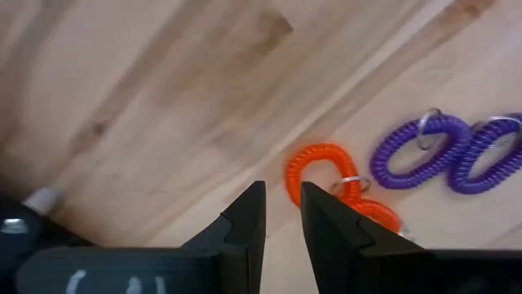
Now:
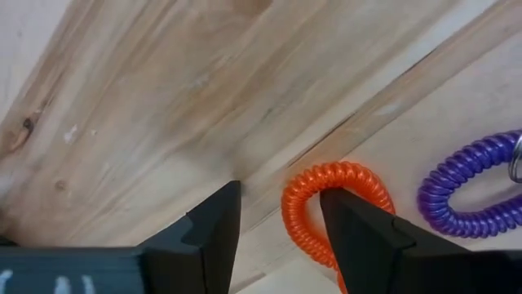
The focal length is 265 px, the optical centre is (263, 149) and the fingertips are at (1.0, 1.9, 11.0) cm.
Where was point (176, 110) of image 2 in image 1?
[212, 115]
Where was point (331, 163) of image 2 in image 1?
[315, 144]
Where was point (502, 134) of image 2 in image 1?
[412, 121]
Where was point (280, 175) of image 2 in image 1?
[282, 156]
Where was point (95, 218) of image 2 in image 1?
[139, 200]
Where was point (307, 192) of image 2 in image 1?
[301, 165]
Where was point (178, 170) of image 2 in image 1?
[208, 157]
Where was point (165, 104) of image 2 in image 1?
[204, 111]
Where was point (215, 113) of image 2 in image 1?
[237, 117]
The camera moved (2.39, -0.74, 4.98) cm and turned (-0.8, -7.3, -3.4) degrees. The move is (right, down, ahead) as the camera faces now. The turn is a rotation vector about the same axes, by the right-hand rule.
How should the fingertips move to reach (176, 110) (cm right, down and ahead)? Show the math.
Same point in image 1: (212, 115)
Lens distortion: small
With the camera's turn undone = (212, 115) rotated by (0.8, 7.3, 3.4) degrees = (248, 110)
Parallax in x = 248 - 176 = 72 px
Pixels from centre = 248 - 263 = -15 px
Depth = (focal length * move right - pixels from centre * move ahead) / parallax = (265 * 2.39 - (-15) * 4.98) / 72 = (633.35 - (-74.7)) / 72 = 708.05 / 72 = 9.8 cm
Right of the camera = (x - centre x) * depth / focal length = (176 - 263) * 9.8 / 265 = -3.2 cm
Down from the camera = (y - centre y) * depth / focal length = (110 - 149) * 9.8 / 265 = -1.4 cm
Offset = (right, down, depth) - fingertips = (-3.2, -1.4, 9.8) - (1.0, 1.9, 11.0) = (-4.2, -3.3, -1.2) cm
Between the fingers? no
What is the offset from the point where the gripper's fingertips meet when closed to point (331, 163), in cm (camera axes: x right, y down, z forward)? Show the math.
Same point in image 1: (315, 144)
Lens distortion: small
With the camera's turn undone = (315, 144) rotated by (0.8, 7.3, 3.4) degrees = (351, 144)
Parallax in x = 351 - 331 = 20 px
Pixels from centre = 351 - 263 = 88 px
Depth = (focal length * move right - pixels from centre * move ahead) / parallax = (265 * 2.39 - 88 * 4.98) / 20 = (633.35 - 438.24) / 20 = 195.11 / 20 = 9.8 cm
Right of the camera = (x - centre x) * depth / focal length = (331 - 263) * 9.8 / 265 = 2.5 cm
Down from the camera = (y - centre y) * depth / focal length = (163 - 149) * 9.8 / 265 = 0.5 cm
Offset = (right, down, depth) - fingertips = (2.5, 0.5, 9.8) - (1.0, 1.9, 11.0) = (1.5, -1.4, -1.2) cm
Between the fingers? maybe
